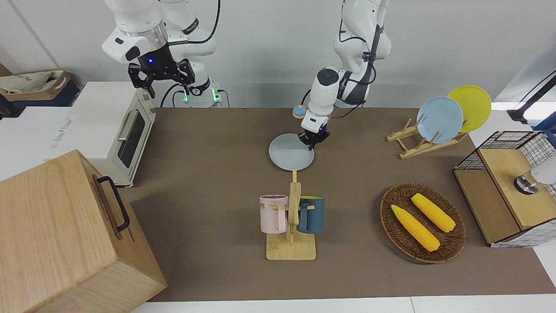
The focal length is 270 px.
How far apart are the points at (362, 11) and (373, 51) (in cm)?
12.5
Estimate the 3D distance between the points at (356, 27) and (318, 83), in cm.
21.9
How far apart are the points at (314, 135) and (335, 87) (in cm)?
23.7
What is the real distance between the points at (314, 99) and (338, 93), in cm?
10.0
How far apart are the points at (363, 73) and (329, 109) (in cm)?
15.9
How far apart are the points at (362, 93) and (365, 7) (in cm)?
25.8
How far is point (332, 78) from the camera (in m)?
0.827
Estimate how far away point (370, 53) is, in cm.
85.5
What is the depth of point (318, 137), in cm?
103.7
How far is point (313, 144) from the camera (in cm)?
108.3
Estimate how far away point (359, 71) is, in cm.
88.3
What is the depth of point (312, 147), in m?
1.096
